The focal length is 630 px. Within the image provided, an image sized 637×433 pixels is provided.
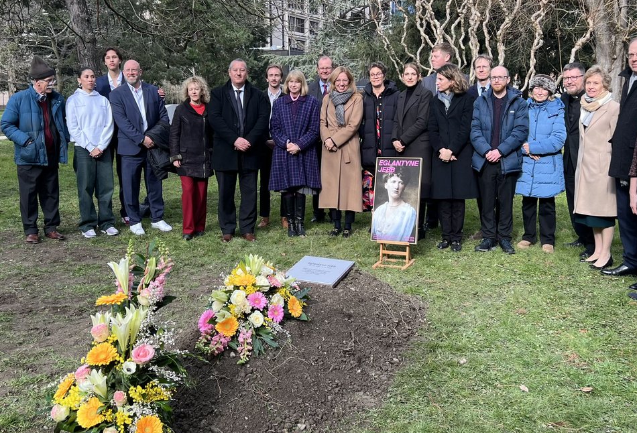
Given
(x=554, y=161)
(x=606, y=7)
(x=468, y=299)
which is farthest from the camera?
(x=606, y=7)

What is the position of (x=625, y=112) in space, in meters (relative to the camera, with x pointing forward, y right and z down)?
(5.97, 2.88, -0.98)

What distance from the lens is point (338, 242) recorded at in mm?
7818

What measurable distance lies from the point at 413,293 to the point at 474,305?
0.57m

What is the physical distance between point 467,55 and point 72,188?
42.9 ft

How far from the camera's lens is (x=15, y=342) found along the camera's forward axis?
4.76 meters

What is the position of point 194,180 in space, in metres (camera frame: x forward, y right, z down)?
(8.01, -1.57, -0.45)

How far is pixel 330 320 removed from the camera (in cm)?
434

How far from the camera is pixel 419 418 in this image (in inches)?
142

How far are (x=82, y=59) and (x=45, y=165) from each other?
16.1 feet

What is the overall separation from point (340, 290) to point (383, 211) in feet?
8.10

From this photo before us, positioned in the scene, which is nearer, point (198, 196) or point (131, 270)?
point (131, 270)

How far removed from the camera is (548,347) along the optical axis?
15.1 ft

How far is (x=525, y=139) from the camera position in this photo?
7.07 m

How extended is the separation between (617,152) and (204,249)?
4.59m

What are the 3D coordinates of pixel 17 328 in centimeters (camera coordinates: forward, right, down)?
(506, -243, 90)

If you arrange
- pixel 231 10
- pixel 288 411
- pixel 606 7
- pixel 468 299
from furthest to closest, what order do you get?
pixel 606 7 → pixel 231 10 → pixel 468 299 → pixel 288 411

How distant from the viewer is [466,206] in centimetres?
1054

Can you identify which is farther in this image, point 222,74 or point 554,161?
point 222,74

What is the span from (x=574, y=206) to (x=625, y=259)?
0.83m

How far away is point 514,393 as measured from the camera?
3.90m

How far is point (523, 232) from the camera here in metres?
8.23

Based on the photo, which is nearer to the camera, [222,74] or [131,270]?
[131,270]
